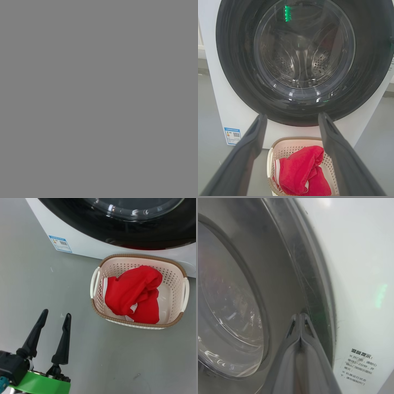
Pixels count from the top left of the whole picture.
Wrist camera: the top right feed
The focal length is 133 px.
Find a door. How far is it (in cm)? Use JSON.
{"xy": [292, 116], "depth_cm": 48.5}
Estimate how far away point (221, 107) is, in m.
0.52
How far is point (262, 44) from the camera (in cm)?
41.5
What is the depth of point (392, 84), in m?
1.52
